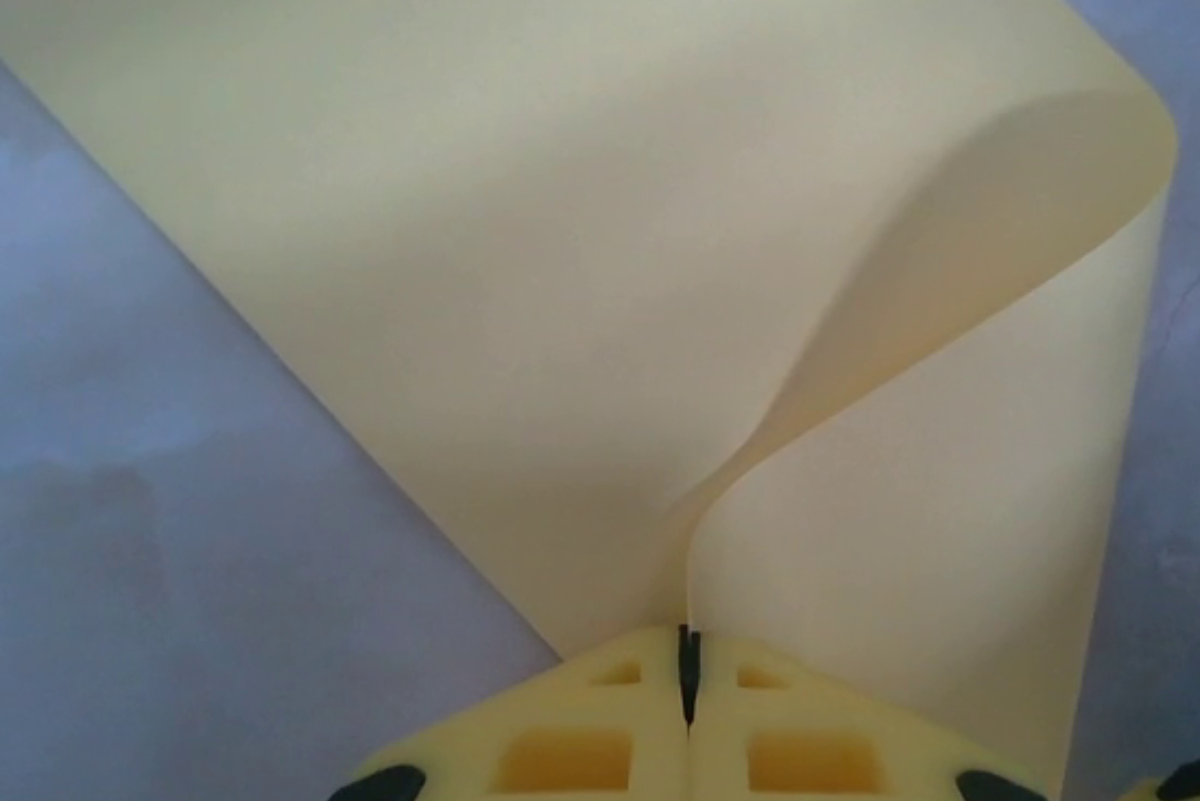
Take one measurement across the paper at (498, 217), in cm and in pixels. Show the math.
True size ≈ 12.3 cm
Opposite edges: (84, 142), (1138, 334)
Size in pixels = √((1138 − 84)² + (334 − 142)²) = 1071 px
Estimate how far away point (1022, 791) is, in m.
0.061
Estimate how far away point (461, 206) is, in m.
0.085
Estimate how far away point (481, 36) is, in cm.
8.5
